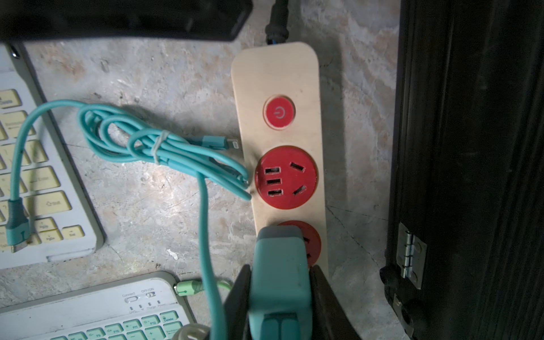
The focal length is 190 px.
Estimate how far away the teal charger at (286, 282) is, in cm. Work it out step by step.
Real size ~ 2.5 cm
Endpoints: (250, 282), (309, 282)
Size in pixels = 309 - 250 = 59 px
Depth = focal length * real size / size in pixels = 190 * 2.5 / 59 = 8.1 cm
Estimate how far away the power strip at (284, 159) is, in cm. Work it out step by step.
Real size ~ 4.5 cm
Endpoints: (244, 161), (322, 158)
Size in pixels = sqrt((322 - 244)**2 + (161 - 158)**2) = 78 px
Depth = focal length * real size / size in pixels = 190 * 4.5 / 78 = 11.0 cm
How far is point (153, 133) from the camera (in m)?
0.112
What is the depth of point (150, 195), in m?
0.141
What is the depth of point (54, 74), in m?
0.118
